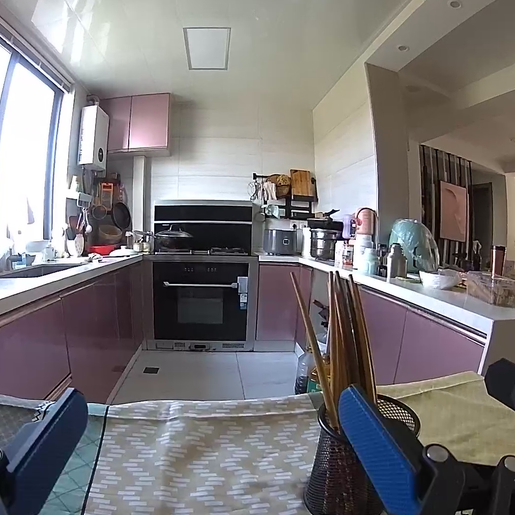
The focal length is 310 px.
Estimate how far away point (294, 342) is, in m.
2.568
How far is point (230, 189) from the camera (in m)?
2.850
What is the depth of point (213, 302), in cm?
250.0
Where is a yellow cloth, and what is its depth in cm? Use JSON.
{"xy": [455, 408], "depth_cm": 35.3}
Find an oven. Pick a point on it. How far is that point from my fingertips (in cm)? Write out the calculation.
Where the fingertips would meet: pixel (212, 381), depth ≈ 13.1 cm
Oven: pixel (203, 298), depth ≈ 249.2 cm
Forward = object depth - fingertip depth = 249.2 - 13.1 = 236.1 cm
Right of the fingertips ≈ -7.1 cm
Down from the fingertips ≈ -4.9 cm
Straight-line distance = sqrt(forward^2 + right^2 + down^2) = sqrt(236.1^2 + (-7.1)^2 + (-4.9)^2) = 236.3 cm
